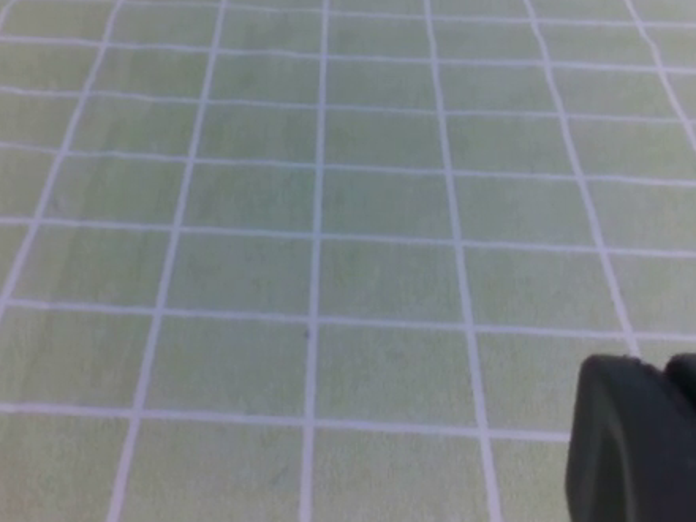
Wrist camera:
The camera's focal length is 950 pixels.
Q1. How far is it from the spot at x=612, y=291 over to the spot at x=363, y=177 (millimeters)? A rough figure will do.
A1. Around 103 millimeters, point to point.

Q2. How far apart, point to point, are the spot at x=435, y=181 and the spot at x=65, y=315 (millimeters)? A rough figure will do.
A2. Just about 152 millimeters.

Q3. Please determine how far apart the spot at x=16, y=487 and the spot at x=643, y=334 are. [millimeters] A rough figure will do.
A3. ~200 millimeters

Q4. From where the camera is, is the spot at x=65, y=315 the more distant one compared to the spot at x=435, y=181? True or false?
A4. False

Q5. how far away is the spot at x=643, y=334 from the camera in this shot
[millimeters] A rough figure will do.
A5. Looks like 321 millimeters.

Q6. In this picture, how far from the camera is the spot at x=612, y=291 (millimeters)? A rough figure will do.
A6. Depth: 335 millimeters.

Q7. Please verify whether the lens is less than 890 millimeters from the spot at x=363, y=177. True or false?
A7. True

